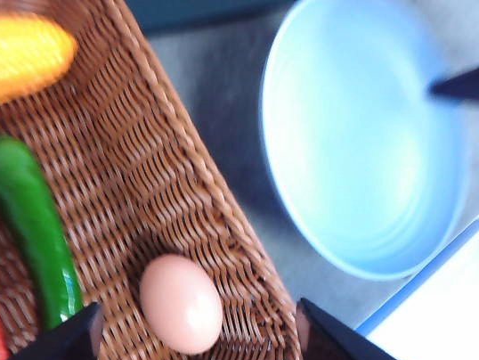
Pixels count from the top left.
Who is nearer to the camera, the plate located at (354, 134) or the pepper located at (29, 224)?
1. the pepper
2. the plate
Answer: 1. the pepper
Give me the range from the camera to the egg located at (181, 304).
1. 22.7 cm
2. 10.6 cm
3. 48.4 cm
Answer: 1. 22.7 cm
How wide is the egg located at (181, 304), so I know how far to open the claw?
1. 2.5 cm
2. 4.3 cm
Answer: 2. 4.3 cm
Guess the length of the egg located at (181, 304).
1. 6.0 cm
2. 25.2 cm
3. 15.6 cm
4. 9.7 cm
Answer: 1. 6.0 cm
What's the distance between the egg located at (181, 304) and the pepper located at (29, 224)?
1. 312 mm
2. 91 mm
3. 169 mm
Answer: 2. 91 mm
